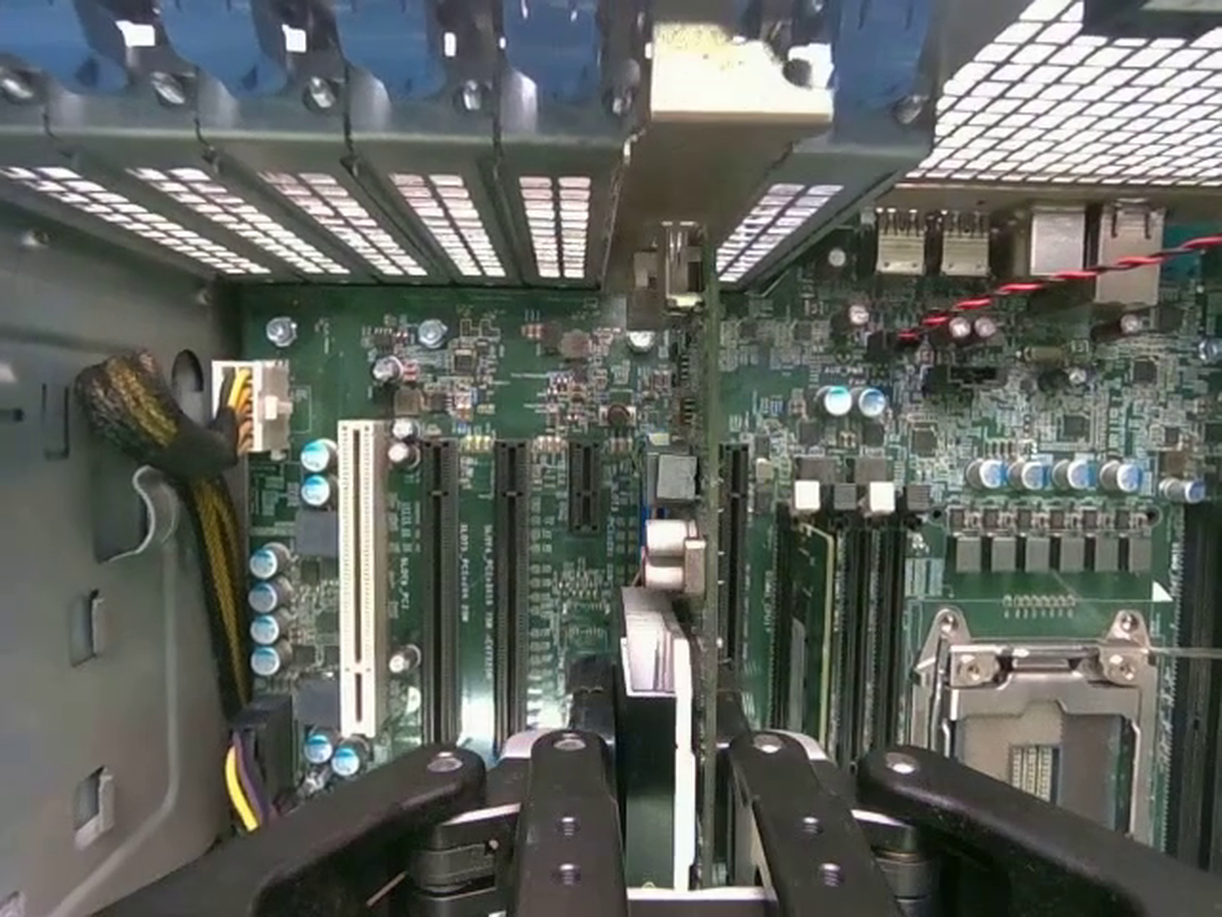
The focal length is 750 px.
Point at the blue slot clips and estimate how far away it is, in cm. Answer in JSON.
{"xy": [231, 39], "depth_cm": 9.1}
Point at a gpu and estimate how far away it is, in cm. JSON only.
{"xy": [657, 690], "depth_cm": 12.1}
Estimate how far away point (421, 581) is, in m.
0.21
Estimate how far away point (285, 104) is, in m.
0.10
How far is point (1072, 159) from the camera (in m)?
0.16
